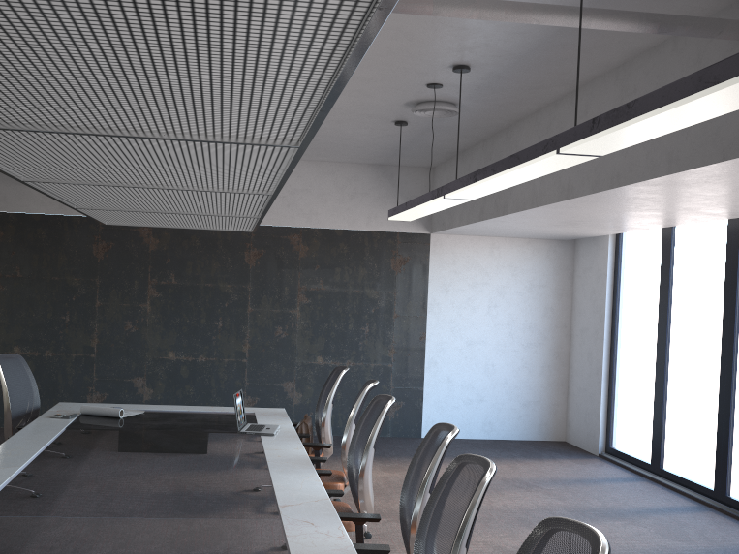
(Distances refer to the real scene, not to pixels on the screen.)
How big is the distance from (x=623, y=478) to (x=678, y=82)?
6659mm

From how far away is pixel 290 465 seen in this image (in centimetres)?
501

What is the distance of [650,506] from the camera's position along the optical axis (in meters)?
7.70

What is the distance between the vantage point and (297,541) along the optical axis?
11.5 ft

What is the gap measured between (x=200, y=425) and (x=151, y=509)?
2411mm

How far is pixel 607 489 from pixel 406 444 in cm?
265

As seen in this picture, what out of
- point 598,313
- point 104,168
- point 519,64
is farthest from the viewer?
point 598,313

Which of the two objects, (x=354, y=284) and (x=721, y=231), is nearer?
(x=721, y=231)

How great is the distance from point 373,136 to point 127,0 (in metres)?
7.16

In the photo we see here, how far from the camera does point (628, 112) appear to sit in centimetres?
329

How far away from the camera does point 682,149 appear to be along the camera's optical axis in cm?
497

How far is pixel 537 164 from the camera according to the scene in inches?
168

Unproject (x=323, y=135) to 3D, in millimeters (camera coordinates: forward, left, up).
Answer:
(8707, 463, 1430)

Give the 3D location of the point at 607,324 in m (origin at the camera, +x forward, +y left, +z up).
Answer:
(10.08, -2.74, -0.56)

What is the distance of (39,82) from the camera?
2271 mm

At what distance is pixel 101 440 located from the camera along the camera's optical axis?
549 centimetres

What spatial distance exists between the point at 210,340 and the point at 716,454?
18.5ft

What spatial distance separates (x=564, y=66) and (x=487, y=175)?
137 cm

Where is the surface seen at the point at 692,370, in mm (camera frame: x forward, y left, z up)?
(8367, -3082, -896)

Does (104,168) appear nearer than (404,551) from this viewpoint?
Yes

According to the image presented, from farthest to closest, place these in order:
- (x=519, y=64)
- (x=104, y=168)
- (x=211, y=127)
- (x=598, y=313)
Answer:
(x=598, y=313), (x=519, y=64), (x=104, y=168), (x=211, y=127)

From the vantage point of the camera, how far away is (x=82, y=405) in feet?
21.4

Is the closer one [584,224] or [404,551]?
[404,551]
